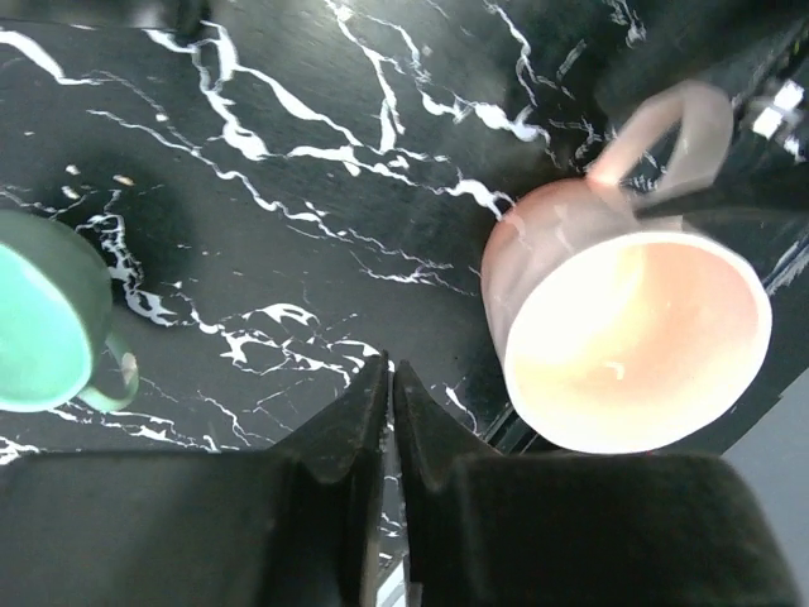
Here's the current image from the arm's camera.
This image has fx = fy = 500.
Prompt: Is the teal-green cup at (38, 331) the wrong answer to 'which is more to the right in this image, the teal-green cup at (38, 331) or the peach-pink mug at (632, 342)?'
Format: JSON
Response: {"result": "yes"}

Prompt: If the image were flipped top-to-bottom, would the teal-green cup at (38, 331) lie to the left or right of the peach-pink mug at (632, 342)? Format: JSON
Response: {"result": "left"}

